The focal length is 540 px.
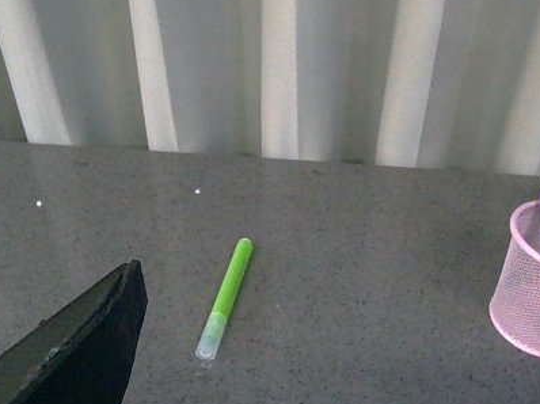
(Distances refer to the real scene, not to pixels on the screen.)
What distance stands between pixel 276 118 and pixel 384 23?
0.555ft

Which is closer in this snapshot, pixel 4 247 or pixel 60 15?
pixel 4 247

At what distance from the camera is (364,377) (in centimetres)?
41.2

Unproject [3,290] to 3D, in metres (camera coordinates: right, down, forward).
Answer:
(-0.231, 0.077, 0.491)

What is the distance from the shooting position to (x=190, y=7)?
0.59m

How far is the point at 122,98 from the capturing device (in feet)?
2.31

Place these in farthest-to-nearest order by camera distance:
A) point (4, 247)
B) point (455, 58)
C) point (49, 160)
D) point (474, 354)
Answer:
point (49, 160) > point (455, 58) > point (4, 247) > point (474, 354)

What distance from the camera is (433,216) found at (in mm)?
581

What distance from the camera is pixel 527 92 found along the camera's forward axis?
0.61 meters

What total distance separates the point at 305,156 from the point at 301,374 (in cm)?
32.4

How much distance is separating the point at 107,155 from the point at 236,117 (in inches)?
6.56

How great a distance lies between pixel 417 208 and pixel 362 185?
0.233 feet

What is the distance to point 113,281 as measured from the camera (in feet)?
0.30

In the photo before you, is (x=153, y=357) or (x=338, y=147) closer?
(x=153, y=357)

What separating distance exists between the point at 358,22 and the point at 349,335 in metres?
0.35

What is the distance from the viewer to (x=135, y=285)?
99mm

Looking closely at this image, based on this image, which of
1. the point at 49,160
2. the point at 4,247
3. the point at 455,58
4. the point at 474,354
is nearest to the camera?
the point at 474,354

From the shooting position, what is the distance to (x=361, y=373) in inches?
16.30

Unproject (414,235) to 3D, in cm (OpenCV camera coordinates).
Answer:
(15.0, 3.4, 55.4)

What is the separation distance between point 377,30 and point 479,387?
1.273ft

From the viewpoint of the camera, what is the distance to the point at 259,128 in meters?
0.68

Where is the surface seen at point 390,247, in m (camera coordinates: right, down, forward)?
(0.120, 0.045, 0.537)

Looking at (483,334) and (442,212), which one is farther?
(442,212)
